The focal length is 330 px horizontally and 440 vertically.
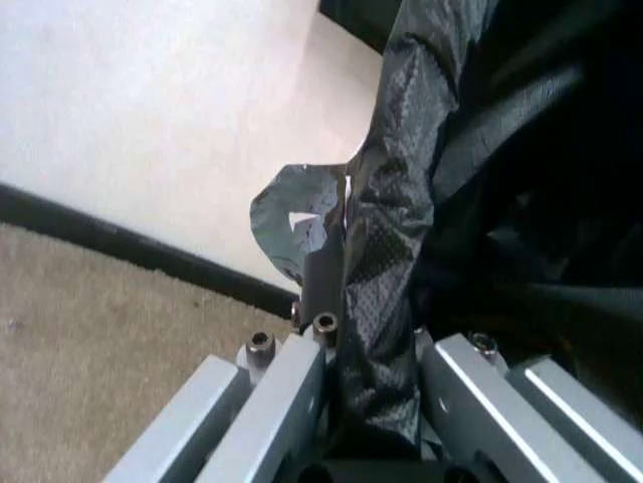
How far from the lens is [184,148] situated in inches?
17.91

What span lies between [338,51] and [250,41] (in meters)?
0.106

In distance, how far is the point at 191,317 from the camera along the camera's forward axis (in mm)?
554

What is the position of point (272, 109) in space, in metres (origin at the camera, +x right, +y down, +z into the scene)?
(-0.063, -0.136, 0.433)

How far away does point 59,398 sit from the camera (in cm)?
41.0

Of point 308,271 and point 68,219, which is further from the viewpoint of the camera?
point 68,219

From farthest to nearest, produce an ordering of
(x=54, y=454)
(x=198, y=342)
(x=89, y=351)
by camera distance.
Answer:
1. (x=198, y=342)
2. (x=89, y=351)
3. (x=54, y=454)

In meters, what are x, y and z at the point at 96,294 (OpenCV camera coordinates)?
(-0.346, 0.057, 0.499)

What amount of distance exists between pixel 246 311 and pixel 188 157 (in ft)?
0.802

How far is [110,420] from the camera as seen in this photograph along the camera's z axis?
0.424 metres

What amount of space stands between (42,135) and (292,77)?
34.5 cm

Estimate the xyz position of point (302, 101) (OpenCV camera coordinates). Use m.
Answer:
(-0.022, -0.143, 0.428)

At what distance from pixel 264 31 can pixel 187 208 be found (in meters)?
0.240

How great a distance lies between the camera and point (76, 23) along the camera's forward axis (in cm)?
36.9

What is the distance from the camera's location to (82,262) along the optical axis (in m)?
0.513

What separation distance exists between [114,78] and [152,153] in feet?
0.271

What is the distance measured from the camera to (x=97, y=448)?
402mm

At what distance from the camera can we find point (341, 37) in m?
0.391

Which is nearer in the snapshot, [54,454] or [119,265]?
[54,454]

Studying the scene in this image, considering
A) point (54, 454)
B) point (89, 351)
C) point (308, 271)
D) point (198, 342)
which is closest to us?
point (308, 271)

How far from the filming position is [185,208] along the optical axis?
0.507m

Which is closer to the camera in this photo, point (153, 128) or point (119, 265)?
point (153, 128)

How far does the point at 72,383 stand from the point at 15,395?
54 mm
